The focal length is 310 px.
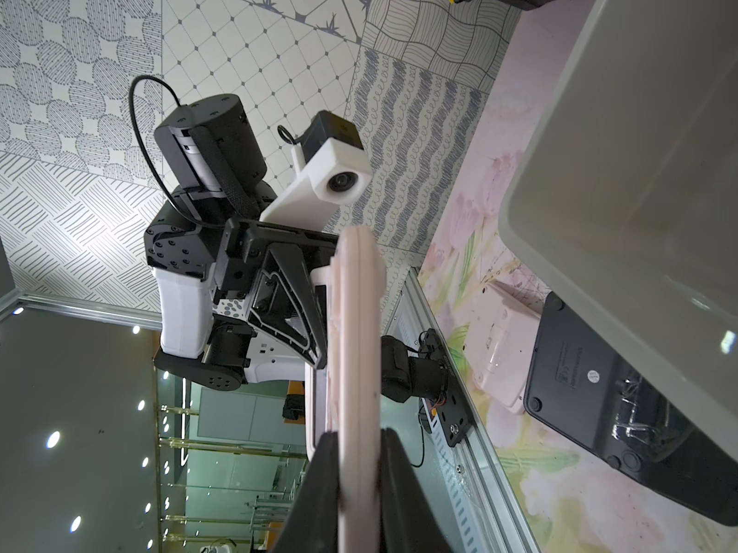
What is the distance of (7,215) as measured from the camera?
62.2cm

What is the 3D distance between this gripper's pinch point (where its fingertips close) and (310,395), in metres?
0.12

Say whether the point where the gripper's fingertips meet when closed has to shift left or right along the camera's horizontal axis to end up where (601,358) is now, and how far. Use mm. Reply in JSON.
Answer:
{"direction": "right", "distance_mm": 193}

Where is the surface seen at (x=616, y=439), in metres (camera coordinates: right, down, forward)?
(0.182, 0.112, 0.240)

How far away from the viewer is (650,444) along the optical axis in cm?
22.2

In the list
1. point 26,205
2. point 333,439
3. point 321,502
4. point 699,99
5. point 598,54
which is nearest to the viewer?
point 321,502

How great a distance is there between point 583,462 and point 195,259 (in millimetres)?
419

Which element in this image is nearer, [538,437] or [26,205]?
[538,437]

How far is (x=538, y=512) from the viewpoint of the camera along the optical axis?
0.35 metres

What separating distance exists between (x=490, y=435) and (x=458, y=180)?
1.460 ft

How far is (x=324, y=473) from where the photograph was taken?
0.243 ft

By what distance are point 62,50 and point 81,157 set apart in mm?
171

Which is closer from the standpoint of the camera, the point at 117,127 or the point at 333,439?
the point at 333,439

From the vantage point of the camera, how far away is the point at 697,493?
213mm

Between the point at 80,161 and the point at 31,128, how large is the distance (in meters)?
0.08

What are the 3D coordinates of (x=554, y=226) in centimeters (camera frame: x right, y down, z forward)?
(14.7, -3.8, 25.3)

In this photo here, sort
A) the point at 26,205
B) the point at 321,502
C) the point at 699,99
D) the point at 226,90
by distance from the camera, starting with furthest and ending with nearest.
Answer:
1. the point at 26,205
2. the point at 226,90
3. the point at 699,99
4. the point at 321,502

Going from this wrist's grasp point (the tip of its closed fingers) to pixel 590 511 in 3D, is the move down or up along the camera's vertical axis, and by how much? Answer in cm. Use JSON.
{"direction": "down", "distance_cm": 15.3}

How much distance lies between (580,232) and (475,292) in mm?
280

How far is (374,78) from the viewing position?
594 mm

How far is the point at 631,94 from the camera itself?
218 millimetres

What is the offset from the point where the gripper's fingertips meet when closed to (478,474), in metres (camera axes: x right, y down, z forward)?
(0.155, 0.210, 0.351)

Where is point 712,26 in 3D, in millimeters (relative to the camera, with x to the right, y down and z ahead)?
(214, -146, 200)

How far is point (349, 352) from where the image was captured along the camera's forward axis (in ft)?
0.24

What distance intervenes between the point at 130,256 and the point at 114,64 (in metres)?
0.38

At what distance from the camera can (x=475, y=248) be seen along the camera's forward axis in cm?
54.9

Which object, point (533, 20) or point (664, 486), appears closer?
point (664, 486)
